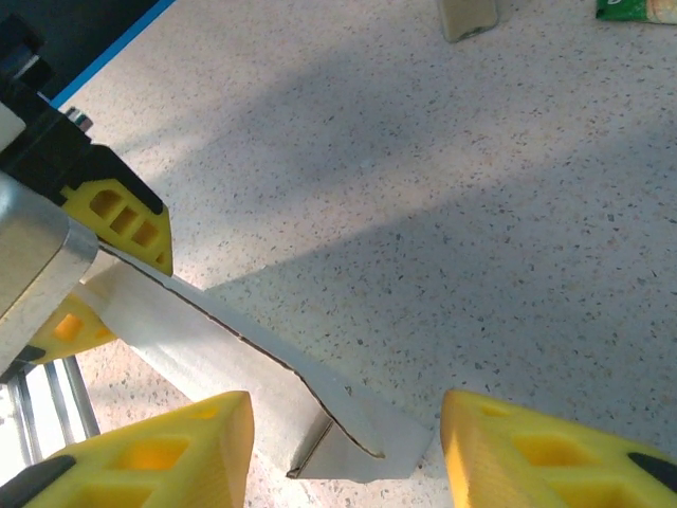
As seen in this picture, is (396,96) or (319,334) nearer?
(319,334)

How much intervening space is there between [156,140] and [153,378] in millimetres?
260

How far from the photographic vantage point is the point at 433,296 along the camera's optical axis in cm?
25.3

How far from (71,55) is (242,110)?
38.2 cm

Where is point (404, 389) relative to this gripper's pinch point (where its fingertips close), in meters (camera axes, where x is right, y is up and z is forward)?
(0.035, -0.040, 0.142)

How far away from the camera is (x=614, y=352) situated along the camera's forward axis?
0.673 feet

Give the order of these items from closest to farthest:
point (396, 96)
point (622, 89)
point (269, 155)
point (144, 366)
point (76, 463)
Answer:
point (76, 463)
point (622, 89)
point (144, 366)
point (396, 96)
point (269, 155)

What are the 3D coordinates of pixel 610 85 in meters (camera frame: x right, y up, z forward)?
(0.177, 0.113, 0.268)

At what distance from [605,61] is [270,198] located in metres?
0.258

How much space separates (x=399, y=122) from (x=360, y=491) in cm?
25.5

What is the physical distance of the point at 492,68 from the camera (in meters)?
0.311

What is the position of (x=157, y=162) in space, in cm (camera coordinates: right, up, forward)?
(-18.7, 9.8, 42.0)

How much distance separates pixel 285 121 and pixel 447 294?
8.76 inches

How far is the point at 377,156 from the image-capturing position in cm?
31.6

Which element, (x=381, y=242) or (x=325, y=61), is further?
(x=325, y=61)

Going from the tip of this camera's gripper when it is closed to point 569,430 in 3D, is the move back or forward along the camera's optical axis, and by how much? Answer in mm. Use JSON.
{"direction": "back", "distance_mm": 23}

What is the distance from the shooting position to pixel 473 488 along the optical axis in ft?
0.239

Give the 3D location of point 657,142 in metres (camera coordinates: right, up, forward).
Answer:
(0.187, 0.068, 0.241)

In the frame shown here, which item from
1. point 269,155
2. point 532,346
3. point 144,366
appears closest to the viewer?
point 532,346

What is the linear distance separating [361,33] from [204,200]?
21.4cm

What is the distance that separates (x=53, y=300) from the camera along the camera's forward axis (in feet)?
0.282

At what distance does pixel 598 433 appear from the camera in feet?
0.229

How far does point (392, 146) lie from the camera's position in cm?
31.4

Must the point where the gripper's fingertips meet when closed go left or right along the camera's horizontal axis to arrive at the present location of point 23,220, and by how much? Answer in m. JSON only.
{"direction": "left", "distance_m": 0.059}

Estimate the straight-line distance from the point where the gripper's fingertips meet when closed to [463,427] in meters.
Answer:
0.027

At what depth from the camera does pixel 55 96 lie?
61.1 cm

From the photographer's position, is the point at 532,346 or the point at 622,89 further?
the point at 622,89
